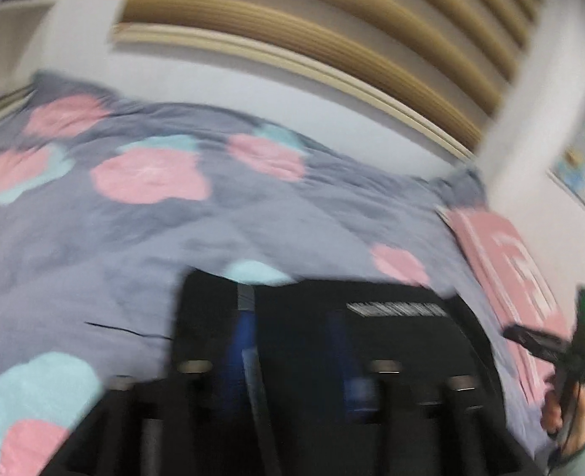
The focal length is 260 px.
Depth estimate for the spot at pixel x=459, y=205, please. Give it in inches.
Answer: Looks like 32.9 inches.
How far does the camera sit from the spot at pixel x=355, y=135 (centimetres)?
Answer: It's roughly 80.2 centimetres from the lens.
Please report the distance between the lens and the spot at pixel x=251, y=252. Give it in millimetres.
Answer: 371 millimetres from the camera.
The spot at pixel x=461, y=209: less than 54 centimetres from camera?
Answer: no
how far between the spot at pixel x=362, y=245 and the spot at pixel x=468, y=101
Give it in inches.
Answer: 29.2 inches or so.
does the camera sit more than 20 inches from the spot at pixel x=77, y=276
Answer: no
